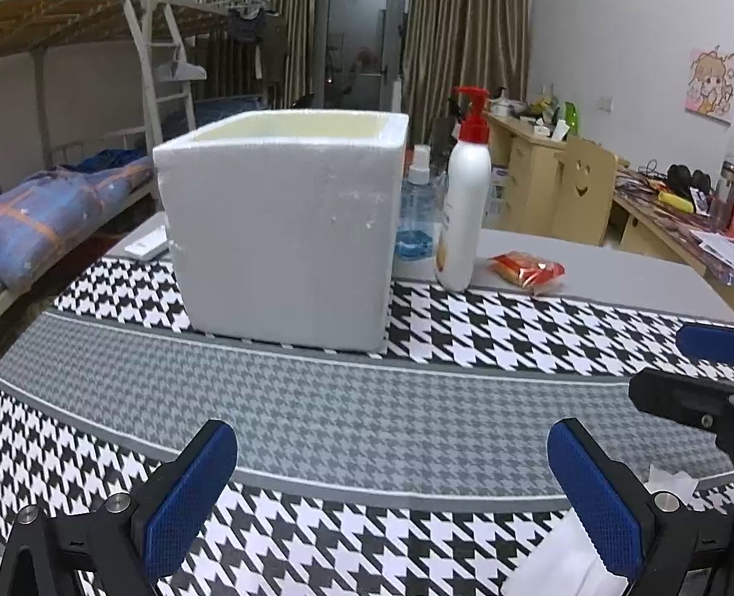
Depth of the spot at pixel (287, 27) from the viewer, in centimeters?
~292.0 cm

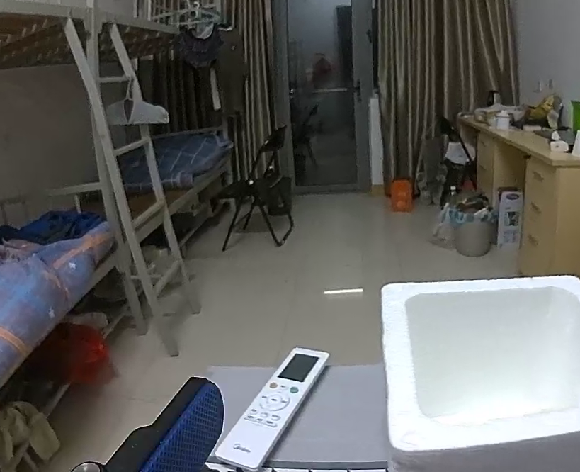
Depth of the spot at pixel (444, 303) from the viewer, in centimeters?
~32.9 cm

